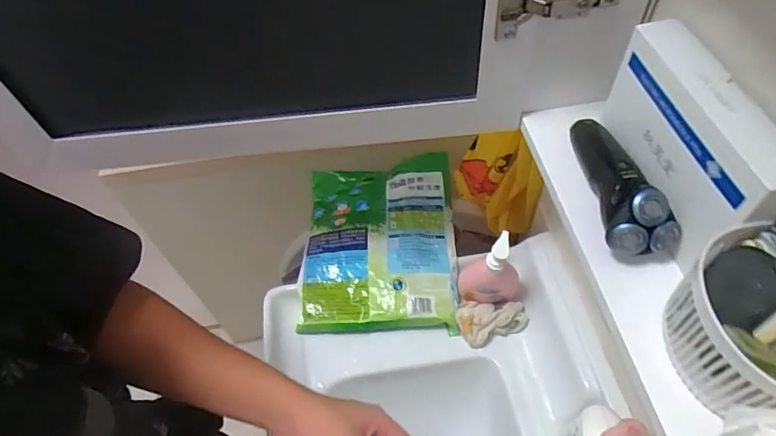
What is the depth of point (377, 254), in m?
0.805
